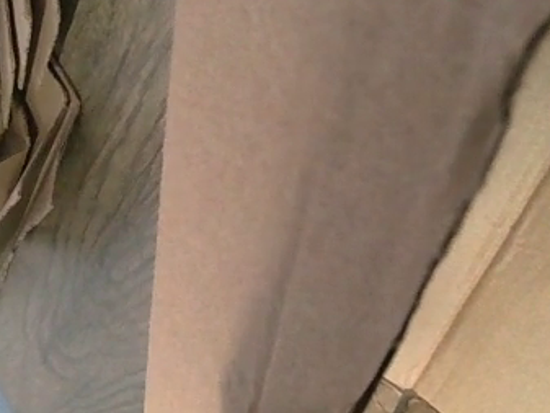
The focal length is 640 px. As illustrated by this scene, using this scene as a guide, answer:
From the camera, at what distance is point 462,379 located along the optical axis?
20.9cm

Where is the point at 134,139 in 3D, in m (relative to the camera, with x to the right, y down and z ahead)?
(-0.066, -0.031, 0.299)

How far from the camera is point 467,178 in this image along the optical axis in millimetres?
172

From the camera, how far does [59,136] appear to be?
0.310 meters

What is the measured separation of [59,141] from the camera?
1.009 feet

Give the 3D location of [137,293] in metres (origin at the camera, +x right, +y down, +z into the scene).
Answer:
(-0.078, 0.049, 0.356)

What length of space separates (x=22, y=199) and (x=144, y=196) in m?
0.059

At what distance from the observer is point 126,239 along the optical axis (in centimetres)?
34.2

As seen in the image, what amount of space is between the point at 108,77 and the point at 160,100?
1.50 inches

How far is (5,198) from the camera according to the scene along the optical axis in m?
0.366

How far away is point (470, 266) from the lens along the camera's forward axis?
0.190 m

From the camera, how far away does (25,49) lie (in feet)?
0.923

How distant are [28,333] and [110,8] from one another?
1.178 ft

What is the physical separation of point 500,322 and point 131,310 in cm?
23.8

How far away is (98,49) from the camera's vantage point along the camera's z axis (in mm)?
293

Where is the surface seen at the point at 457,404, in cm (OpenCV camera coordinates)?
(6.2, 6.7, 21.4)
